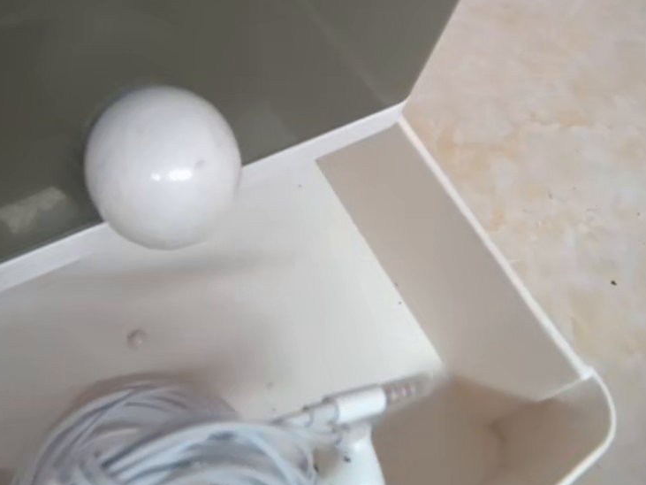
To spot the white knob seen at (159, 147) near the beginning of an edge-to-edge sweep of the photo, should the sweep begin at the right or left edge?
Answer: Left.
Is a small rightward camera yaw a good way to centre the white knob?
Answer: No.
